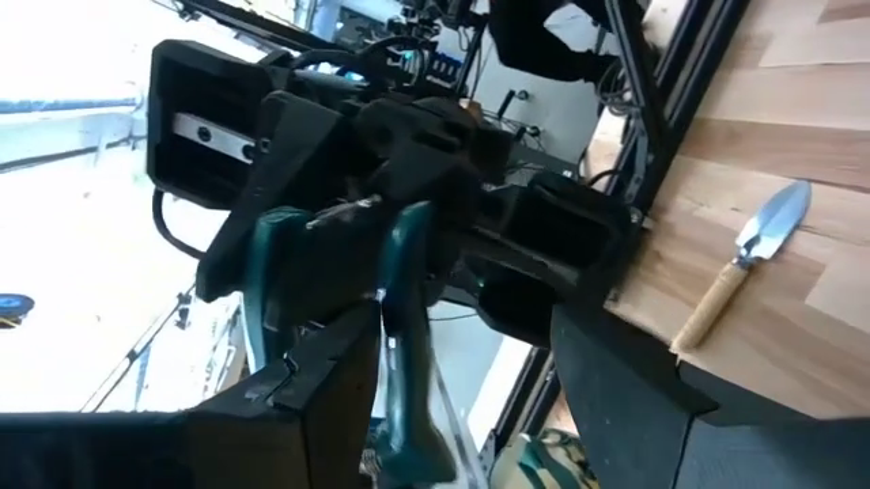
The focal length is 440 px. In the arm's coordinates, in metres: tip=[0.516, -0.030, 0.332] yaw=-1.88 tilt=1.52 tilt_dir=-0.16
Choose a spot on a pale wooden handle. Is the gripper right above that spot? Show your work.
Pale wooden handle: pixel (732, 273)
Going straight down, the gripper lands at: (478, 324)
Gap right in the image: about -0.044 m (as if seen from straight overhead; perspective puts the point's pixel right of the landing spot)
Gap up in the image: about 0.235 m
Image right, in the arm's axes = (cos(yaw), sin(yaw)) = (cos(-1.88), sin(-1.88)) = (-0.304, -0.953)
Image up, in the arm's axes = (-sin(yaw), cos(yaw)) = (0.953, -0.304)
Move = gap right * image right + gap up * image up = -0.044 * (-0.304, -0.953) + 0.235 * (0.953, -0.304) = (0.237, -0.030) m
Target = tip + move = (0.516, -0.030) + (0.237, -0.030) = (0.753, -0.060) m
Distance to move = sqrt(0.237^2 + (-0.030)^2) = 0.239 m
Lined up (within 0.02 m)? 0.239 >= 0.02, so no
